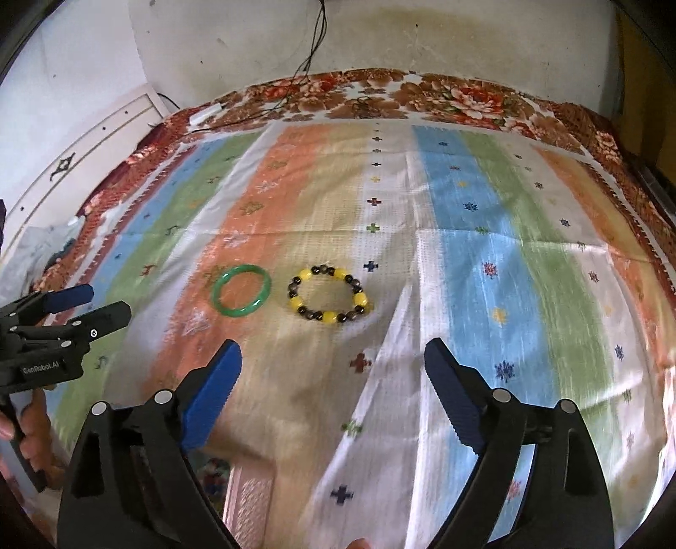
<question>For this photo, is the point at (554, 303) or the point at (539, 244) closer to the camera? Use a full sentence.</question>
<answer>Measured from the camera, the closer of the point at (554, 303) and the point at (539, 244) is the point at (554, 303).</answer>
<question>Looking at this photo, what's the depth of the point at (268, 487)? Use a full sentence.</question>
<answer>In camera coordinates, the point at (268, 487) has a depth of 5.7 inches.</answer>
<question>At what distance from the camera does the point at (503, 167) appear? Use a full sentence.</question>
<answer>The distance from the camera to the point at (503, 167) is 16.0 inches.</answer>
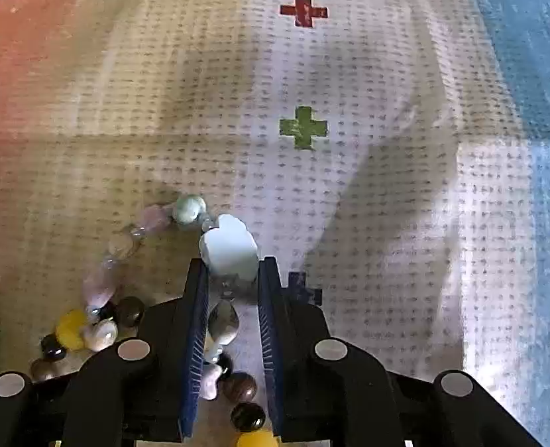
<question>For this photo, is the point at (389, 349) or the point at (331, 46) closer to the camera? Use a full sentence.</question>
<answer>Measured from the camera, the closer of the point at (389, 349) and the point at (331, 46) is the point at (389, 349).</answer>
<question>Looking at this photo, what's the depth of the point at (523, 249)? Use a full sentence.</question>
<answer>In camera coordinates, the point at (523, 249) has a depth of 4.7 inches.</answer>
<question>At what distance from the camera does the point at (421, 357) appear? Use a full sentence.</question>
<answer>The distance from the camera to the point at (421, 357) is 4.5 inches.</answer>
